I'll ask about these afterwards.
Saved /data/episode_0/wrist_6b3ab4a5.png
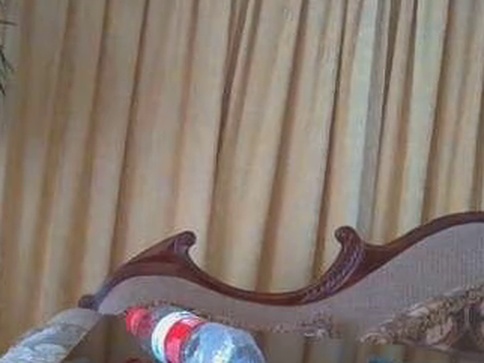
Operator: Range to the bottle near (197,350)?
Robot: 0.57 m.
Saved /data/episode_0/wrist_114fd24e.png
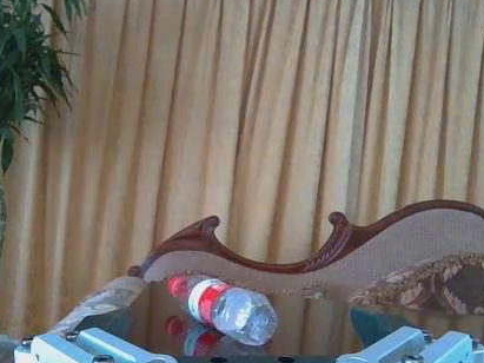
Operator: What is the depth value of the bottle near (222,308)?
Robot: 0.58 m.
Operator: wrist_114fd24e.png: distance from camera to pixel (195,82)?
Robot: 2.61 m.
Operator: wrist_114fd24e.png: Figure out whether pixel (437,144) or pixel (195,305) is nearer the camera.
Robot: Pixel (195,305).
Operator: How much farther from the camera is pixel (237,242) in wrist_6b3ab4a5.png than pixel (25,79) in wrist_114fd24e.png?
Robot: 0.74 m.
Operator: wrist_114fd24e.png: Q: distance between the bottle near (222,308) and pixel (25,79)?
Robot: 1.64 m.
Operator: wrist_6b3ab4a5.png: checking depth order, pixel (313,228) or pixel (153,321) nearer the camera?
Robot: Pixel (153,321).
